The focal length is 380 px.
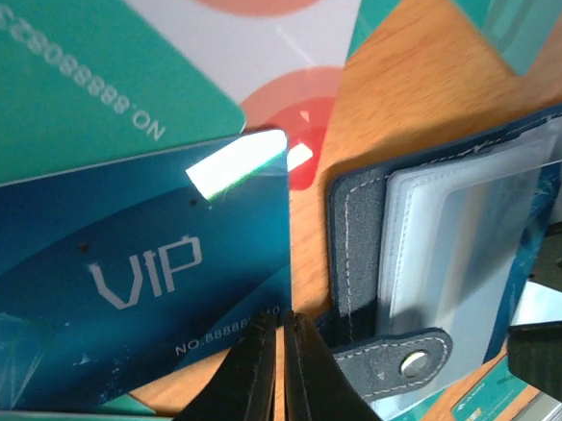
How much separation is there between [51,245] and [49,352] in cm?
2.3

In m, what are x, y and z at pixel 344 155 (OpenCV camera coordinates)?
(0.015, -0.013, 0.088)

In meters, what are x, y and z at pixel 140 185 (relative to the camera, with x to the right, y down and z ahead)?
(-0.025, -0.004, 0.066)

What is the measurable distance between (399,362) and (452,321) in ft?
0.095

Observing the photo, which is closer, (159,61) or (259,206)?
(159,61)

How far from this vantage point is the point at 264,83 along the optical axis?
0.070 metres

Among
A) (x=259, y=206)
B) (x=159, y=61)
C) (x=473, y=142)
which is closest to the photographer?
(x=159, y=61)

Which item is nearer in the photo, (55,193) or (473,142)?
(55,193)

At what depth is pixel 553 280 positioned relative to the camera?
0.136m

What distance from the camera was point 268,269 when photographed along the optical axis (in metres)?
0.089

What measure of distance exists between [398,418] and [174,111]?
6.04 inches

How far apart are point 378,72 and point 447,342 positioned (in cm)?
7.7

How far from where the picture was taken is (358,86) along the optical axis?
0.270 feet

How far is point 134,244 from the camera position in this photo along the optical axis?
2.75 inches

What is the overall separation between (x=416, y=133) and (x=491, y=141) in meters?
0.025

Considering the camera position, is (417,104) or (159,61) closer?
(159,61)

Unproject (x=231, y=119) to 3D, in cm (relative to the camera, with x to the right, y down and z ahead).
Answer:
(-0.9, -1.7, 7.0)

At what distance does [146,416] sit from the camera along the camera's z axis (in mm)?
91

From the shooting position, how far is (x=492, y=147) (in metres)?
0.103

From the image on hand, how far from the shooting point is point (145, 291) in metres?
0.075

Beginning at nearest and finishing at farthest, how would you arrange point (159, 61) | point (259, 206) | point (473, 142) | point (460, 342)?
point (159, 61) < point (259, 206) < point (473, 142) < point (460, 342)

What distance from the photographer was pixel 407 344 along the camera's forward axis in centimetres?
10.2

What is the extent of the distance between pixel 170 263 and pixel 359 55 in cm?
5.9
